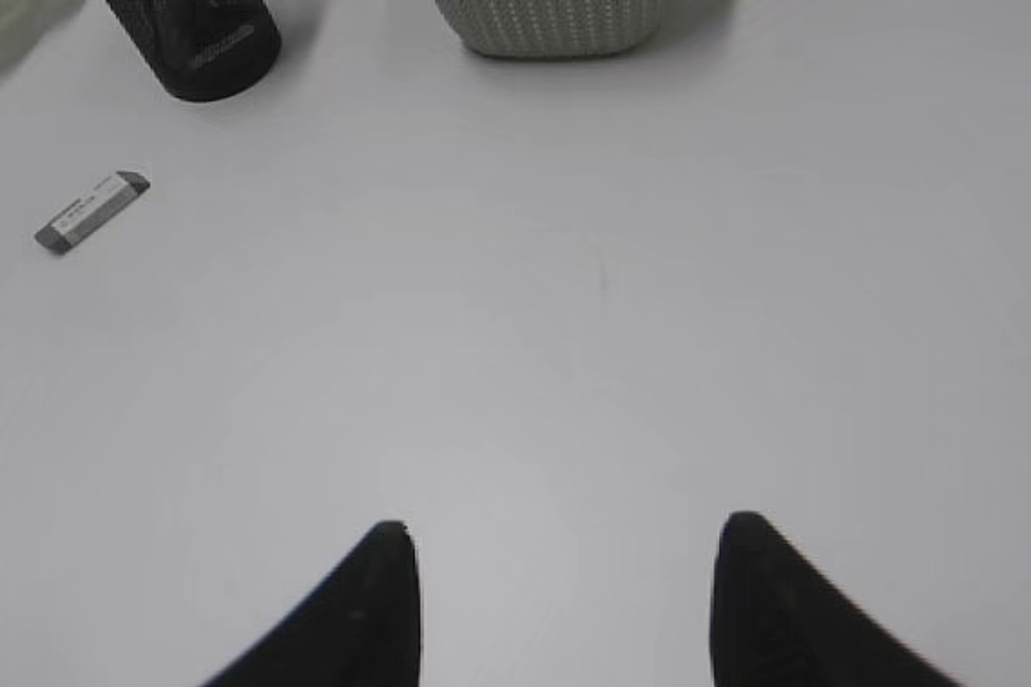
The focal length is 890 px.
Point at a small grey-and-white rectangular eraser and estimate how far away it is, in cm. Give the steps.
Position in the image: (91, 209)
Edge pixels: (46, 246), (139, 174)
Size in the image = √((139 - 46)² + (246 - 174)²) = 118 px
Actual size ≈ 6.3 cm
Distance = focal length · actual size / size in the image = 890 · 6.3 / 118 = 47.5 cm
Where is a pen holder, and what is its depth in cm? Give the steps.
Position in the image: (558, 37)
Edge pixels: (455, 29), (653, 29)
Size in the image = 653 - 455 = 198 px
Actual size ≈ 11.0 cm
Distance = focal length · actual size / size in the image = 890 · 11.0 / 198 = 49.4 cm
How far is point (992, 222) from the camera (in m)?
0.41
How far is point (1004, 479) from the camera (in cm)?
35.3
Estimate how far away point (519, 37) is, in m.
0.49
